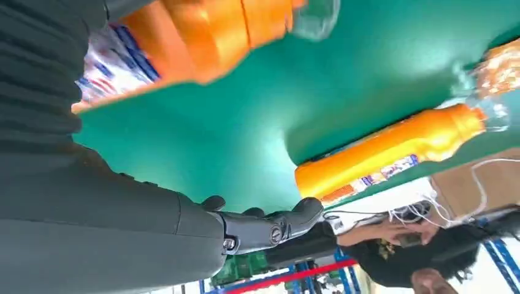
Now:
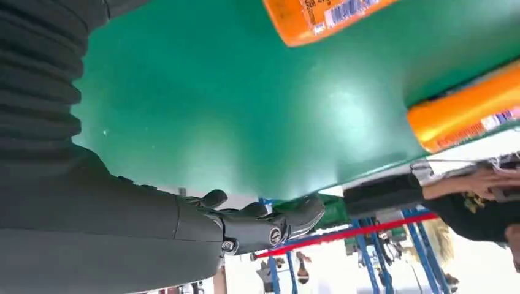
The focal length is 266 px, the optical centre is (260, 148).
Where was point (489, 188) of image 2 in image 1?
[396, 236]
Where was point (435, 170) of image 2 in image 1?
[344, 220]
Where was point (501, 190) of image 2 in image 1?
[405, 237]
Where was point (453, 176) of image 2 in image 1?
[363, 224]
